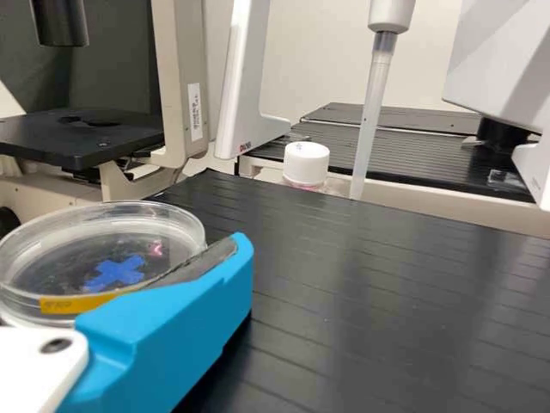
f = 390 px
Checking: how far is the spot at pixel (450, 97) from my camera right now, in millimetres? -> Approx. 531 mm
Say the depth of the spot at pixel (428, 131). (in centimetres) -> Approx. 57.9 cm
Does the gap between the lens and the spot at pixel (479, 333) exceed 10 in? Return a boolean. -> False
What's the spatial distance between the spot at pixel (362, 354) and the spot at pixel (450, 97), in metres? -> Approx. 0.472 m
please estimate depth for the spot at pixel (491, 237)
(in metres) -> Approx. 0.264 m
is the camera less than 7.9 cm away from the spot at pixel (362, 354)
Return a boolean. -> False
